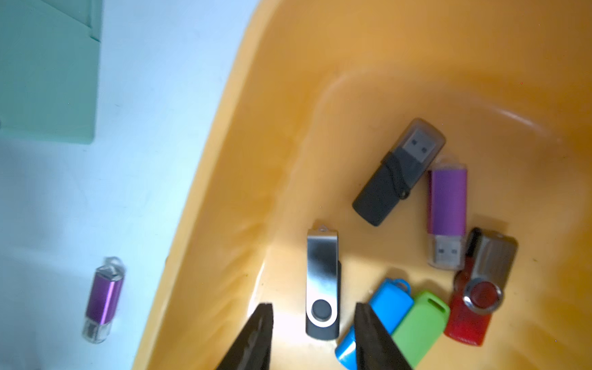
Question: Distance from the silver swivel drive at pixel <322, 266> to pixel <300, 233>?
Answer: 2.1 cm.

Question: Distance from pixel <375, 318> to pixel <77, 29>?
Answer: 22.4 cm.

Question: Distance from pixel <344, 117> to pixel <467, 103>?
Answer: 6.1 cm.

Question: Distance from pixel <503, 305> to pixel <225, 7>?
Answer: 21.4 cm.

Question: Estimate the camera's range to the silver swivel drive at pixel <322, 266>.
Answer: 12.3 cm.

Question: distance from camera to pixel <467, 103>?
Answer: 11.1 cm.

